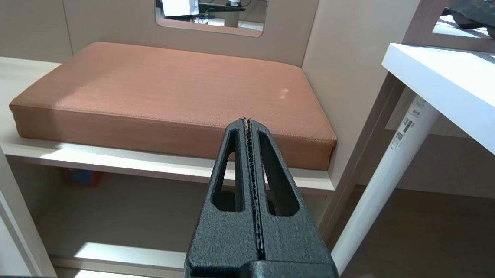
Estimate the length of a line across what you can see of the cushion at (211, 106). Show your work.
Actual size ≈ 65.0 cm
Edge pixels: (30, 86), (327, 119)
Size in the image = √((327 - 30)² + (119 - 86)²) = 299 px
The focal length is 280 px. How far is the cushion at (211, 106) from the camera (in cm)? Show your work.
Depth = focal length · actual size / size in the image = 280 · 65.0 / 299 = 60.9 cm
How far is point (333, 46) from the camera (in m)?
0.642
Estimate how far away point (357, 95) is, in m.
0.502
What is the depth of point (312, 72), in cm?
78.1
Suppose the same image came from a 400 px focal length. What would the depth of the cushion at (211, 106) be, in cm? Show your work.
Depth = focal length · actual size / size in the image = 400 · 65.0 / 299 = 87.0 cm
